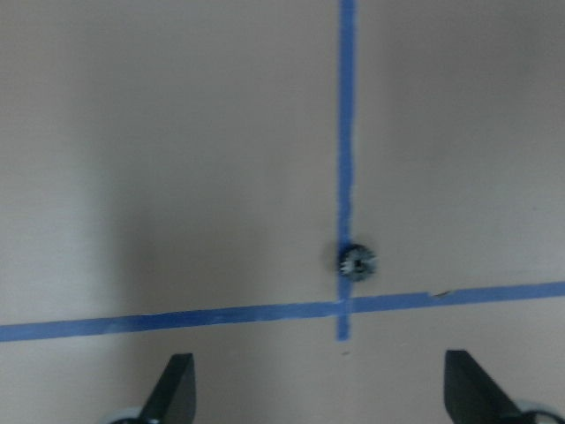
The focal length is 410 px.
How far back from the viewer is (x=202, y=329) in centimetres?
24.2

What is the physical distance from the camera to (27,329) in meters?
0.233

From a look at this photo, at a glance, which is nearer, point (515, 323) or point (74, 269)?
point (74, 269)

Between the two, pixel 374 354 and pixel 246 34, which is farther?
pixel 374 354

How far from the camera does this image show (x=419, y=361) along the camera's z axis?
25.7 cm

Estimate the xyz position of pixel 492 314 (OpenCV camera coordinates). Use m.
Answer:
(0.131, 0.064, 0.258)

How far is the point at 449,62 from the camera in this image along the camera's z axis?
23.6 cm

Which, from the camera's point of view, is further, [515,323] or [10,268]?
[515,323]

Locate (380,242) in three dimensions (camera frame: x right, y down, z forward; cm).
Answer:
(5.7, 1.7, 24.6)

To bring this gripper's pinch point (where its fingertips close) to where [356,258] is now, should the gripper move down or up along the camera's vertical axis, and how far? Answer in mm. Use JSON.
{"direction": "up", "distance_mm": 31}

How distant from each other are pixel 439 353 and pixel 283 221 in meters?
0.130

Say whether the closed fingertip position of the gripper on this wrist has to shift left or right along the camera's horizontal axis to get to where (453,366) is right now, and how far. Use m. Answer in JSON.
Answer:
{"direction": "right", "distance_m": 0.044}

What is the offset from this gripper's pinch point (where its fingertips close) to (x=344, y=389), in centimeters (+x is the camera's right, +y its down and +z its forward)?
(2.5, 5.2, 9.5)

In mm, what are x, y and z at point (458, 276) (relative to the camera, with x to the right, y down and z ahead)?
(107, 39, 253)

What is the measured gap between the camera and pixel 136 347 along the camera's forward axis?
0.787ft

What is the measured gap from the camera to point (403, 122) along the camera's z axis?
238 millimetres

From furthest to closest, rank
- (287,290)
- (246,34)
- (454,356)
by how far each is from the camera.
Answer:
(287,290)
(246,34)
(454,356)

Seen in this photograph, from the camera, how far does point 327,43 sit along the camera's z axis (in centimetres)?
22.8

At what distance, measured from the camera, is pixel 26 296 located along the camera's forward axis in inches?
9.08

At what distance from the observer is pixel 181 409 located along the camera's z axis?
127 millimetres

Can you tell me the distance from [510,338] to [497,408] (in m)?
0.176

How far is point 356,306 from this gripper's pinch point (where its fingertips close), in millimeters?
94

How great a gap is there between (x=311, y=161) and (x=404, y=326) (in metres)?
0.117

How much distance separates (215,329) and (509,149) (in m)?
0.206

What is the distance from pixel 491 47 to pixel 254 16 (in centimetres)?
13.7

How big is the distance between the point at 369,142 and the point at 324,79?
0.144 feet

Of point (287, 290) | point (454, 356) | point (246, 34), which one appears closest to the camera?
point (454, 356)
